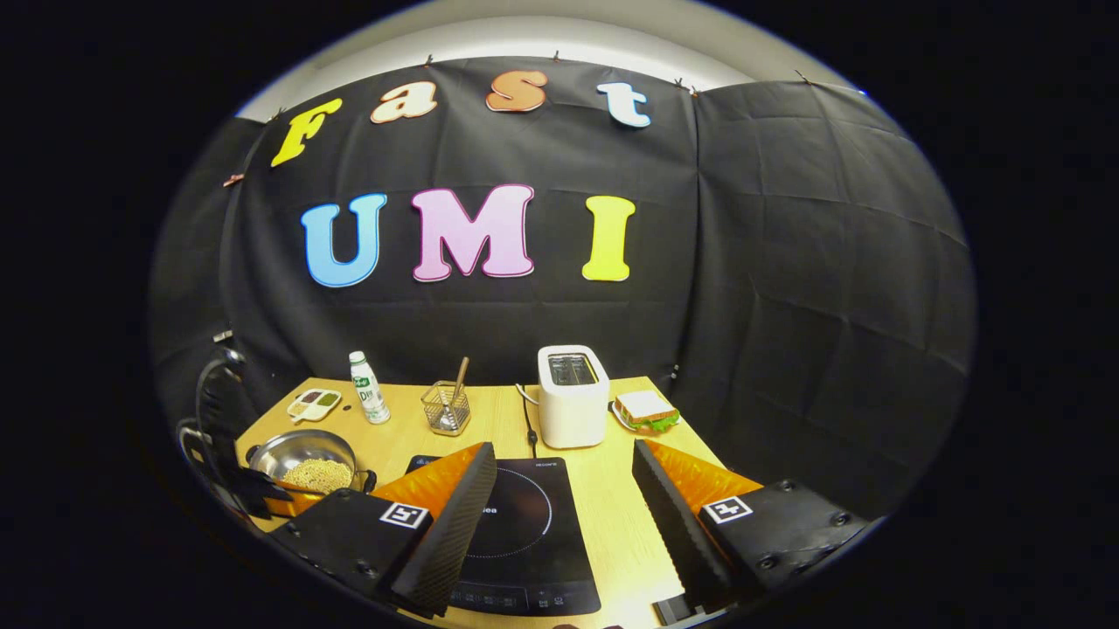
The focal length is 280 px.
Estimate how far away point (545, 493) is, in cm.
34.9
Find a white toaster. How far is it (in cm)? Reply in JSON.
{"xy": [573, 400], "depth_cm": 47.2}
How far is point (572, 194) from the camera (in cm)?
82.0
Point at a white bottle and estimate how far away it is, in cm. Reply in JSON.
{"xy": [363, 376], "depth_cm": 51.9}
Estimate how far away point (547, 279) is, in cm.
88.1
